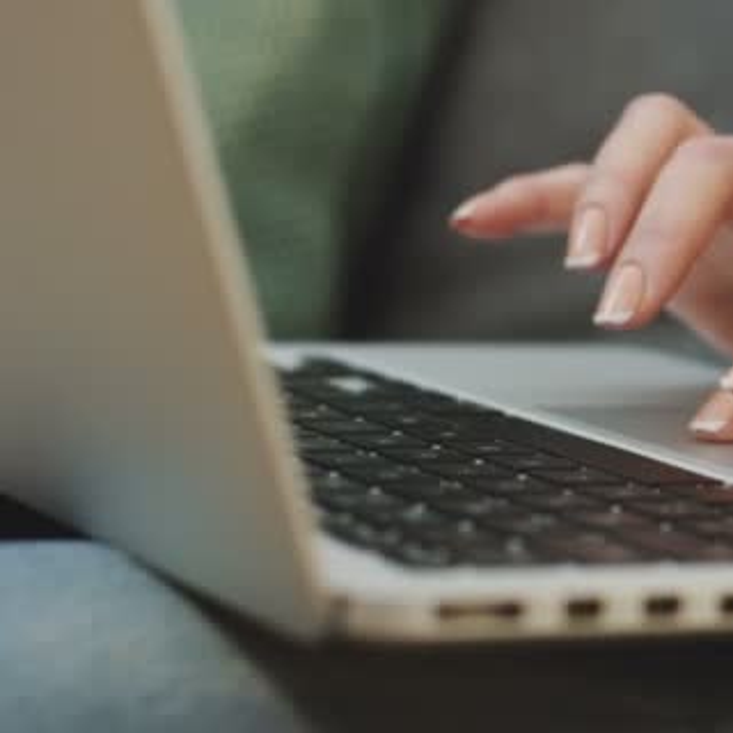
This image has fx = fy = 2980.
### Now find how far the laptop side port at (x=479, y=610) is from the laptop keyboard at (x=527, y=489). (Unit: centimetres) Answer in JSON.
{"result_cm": 11.4}

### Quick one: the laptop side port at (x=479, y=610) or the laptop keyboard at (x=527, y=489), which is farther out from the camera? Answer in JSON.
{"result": "laptop keyboard"}

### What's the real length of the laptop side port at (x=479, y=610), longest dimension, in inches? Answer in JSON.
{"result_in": 0.6}

